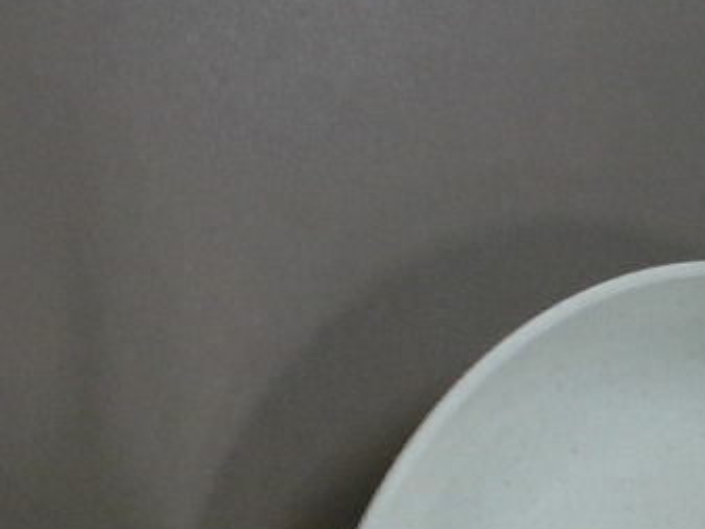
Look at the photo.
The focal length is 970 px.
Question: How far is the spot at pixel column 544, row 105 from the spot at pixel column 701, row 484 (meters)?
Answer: 0.090 m

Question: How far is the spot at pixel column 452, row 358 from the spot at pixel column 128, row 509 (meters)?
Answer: 0.075 m

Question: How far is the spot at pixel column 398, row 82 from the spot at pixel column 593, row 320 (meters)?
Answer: 0.065 m

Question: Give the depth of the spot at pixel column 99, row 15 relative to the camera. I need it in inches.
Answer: 7.4 in

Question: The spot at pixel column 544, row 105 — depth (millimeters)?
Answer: 230 mm

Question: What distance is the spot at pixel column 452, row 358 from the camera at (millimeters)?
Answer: 207 mm

